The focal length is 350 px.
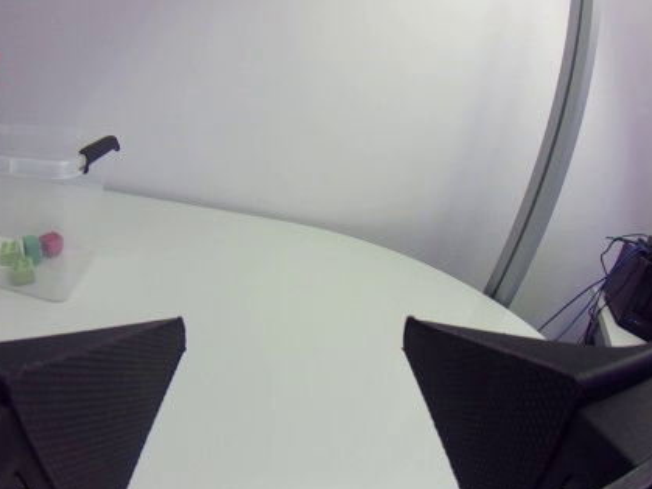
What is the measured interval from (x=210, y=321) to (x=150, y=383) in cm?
34.5

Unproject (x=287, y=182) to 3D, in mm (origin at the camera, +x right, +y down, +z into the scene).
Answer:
(-83, -133, 755)

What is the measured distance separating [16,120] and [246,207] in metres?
0.63

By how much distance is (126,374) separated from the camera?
6.5 centimetres

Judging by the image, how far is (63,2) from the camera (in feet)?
1.54

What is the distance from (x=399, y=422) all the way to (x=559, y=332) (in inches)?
44.29

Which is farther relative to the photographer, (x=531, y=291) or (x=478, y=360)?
(x=531, y=291)

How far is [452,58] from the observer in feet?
2.26

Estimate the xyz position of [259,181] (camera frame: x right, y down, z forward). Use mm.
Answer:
(-143, -136, 743)

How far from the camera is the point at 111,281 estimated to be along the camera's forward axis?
0.41m

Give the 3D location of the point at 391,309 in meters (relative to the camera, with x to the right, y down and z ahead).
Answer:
(0.103, 0.101, 0.545)

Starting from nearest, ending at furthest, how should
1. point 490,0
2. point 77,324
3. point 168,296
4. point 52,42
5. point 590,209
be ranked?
point 77,324 < point 168,296 < point 52,42 < point 490,0 < point 590,209

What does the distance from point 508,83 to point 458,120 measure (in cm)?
18.2

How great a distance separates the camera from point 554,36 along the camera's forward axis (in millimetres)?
687

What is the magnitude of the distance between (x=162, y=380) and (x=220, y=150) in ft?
2.24

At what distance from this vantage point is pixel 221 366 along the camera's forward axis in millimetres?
343

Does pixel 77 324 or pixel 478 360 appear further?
pixel 77 324

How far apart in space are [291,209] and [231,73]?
1.061 ft

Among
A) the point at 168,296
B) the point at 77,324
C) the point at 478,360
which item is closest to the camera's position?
the point at 478,360

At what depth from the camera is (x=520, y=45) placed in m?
0.69

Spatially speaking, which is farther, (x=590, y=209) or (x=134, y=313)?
(x=590, y=209)

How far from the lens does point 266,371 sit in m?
0.36

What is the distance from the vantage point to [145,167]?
682 millimetres
